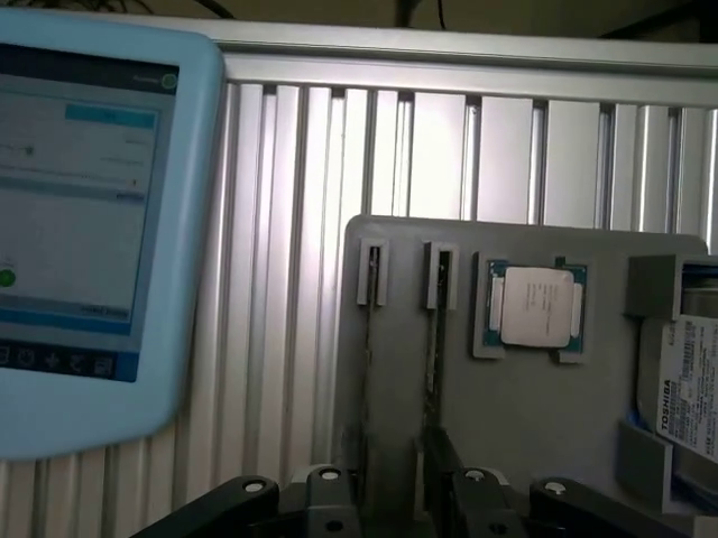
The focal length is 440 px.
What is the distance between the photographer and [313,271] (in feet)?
0.847

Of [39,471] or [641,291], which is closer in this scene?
[641,291]

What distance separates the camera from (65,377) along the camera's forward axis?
8.60 inches

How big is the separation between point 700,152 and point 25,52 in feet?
1.247

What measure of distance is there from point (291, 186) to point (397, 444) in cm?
16.0

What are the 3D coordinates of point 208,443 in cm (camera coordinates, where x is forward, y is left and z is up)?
(25.6, 8.7, -9.9)

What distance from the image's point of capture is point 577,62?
258mm

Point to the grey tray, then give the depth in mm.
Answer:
(527, 426), 248 mm

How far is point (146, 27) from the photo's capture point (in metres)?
0.227

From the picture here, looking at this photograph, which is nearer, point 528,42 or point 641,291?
point 641,291

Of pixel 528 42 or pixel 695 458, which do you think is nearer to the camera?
pixel 695 458

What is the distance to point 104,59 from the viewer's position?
0.228 meters

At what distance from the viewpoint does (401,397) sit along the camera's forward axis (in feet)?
0.814

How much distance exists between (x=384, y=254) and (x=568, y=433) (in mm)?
147

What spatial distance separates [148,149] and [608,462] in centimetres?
30.4

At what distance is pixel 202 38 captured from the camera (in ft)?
0.749

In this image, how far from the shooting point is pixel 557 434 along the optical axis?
9.77 inches

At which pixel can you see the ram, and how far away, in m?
(429, 360), 0.245 m

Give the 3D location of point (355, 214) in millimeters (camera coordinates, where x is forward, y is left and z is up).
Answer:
(258, 2, 35)
